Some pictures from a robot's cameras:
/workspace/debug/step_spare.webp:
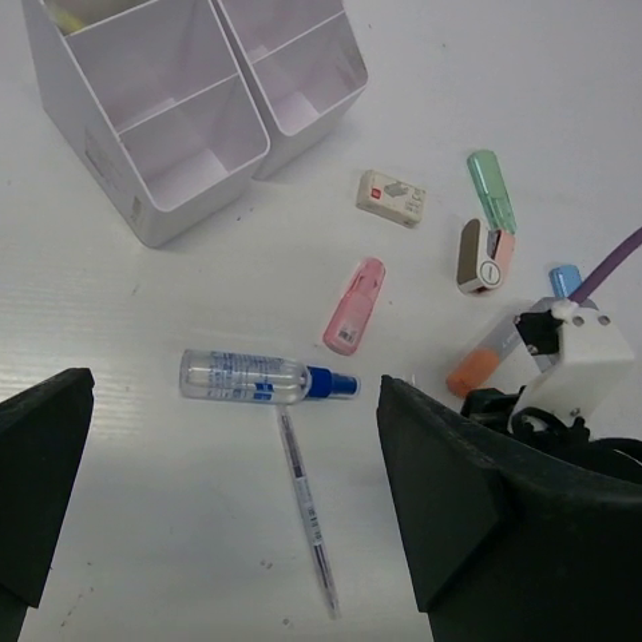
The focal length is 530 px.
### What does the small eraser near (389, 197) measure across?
Probably around 3.4cm.

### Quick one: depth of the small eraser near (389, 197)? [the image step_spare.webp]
About 43.6cm.

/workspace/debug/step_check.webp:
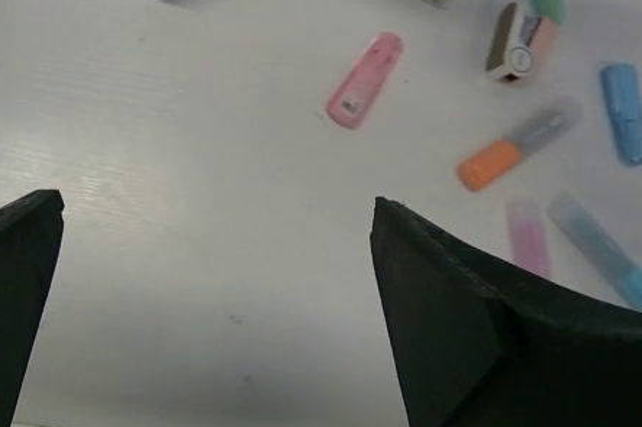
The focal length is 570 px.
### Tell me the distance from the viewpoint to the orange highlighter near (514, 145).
The orange highlighter near (514, 145) sits about 43.6cm away.

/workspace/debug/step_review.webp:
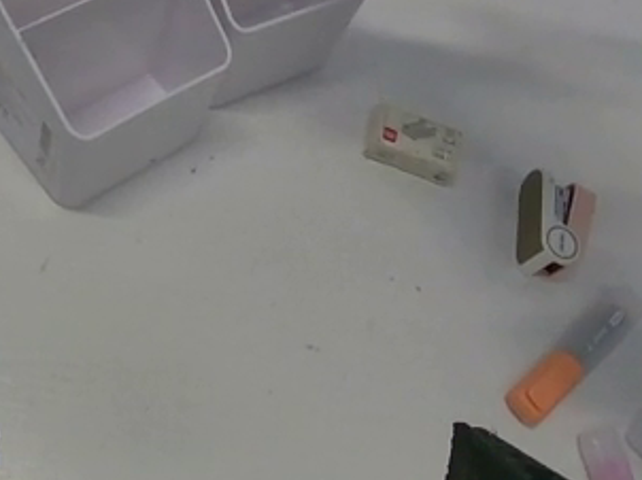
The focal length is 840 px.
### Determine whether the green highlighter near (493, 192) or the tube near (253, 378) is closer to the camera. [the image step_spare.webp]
Going with the tube.

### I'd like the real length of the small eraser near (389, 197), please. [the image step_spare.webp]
Looks like 5.9cm.

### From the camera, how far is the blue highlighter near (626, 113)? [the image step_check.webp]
Maybe 45.8cm.

